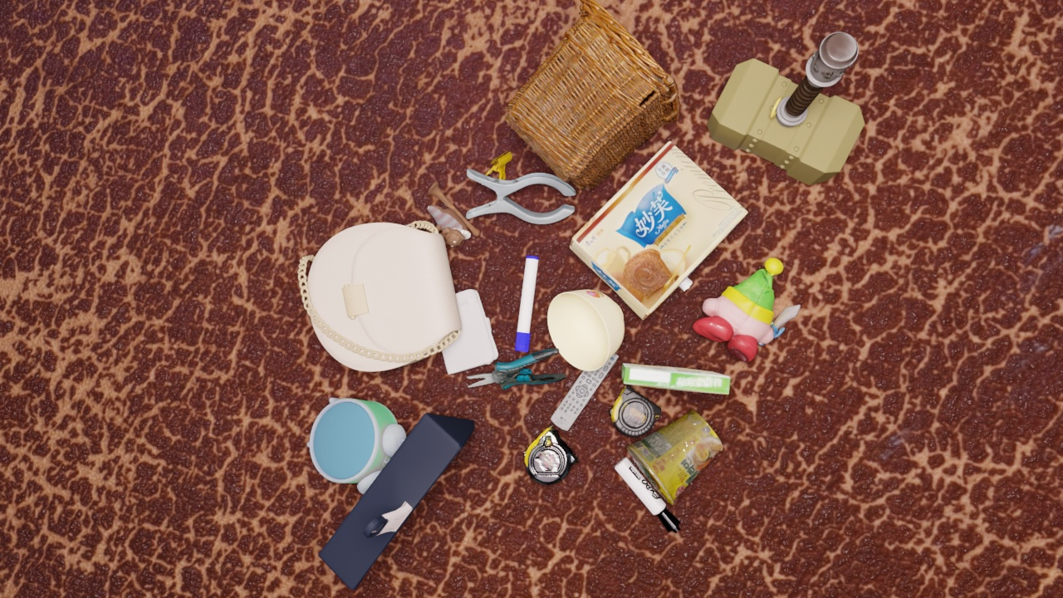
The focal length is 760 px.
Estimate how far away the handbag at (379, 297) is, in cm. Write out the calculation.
Edge pixels: (300, 296), (455, 296)
Actual size across the line of sight ≈ 22.7 cm
Size in pixels = 455 − 300 = 155 px
Distance from the camera = focal length × actual size ÷ size in pixels = 760 × 22.7 ÷ 155 = 111.3 cm
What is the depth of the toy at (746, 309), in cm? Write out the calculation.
Edge pixels: (699, 335), (782, 262)
Actual size across the line of sight ≈ 15.4 cm
Size in pixels = √((782 − 699)² + (335 − 262)²) = 111 px
Distance from the camera = focal length × actual size ÷ size in pixels = 760 × 15.4 ÷ 111 = 105.4 cm
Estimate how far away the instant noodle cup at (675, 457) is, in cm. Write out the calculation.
Edge pixels: (646, 478), (709, 424)
Actual size across the line of sight ≈ 11.6 cm
Size in pixels = √((709 − 646)² + (478 − 424)²) = 83 px
Distance from the camera = focal length × actual size ÷ size in pixels = 760 × 11.6 ÷ 83 = 106.2 cm
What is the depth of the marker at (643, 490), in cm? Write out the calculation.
Edge pixels: (619, 461), (678, 531)
Actual size across the line of sight ≈ 13.2 cm
Size in pixels = √((678 − 619)² + (531 − 461)²) = 92 px
Distance from the camera = focal length × actual size ÷ size in pixels = 760 × 13.2 ÷ 92 = 109.0 cm
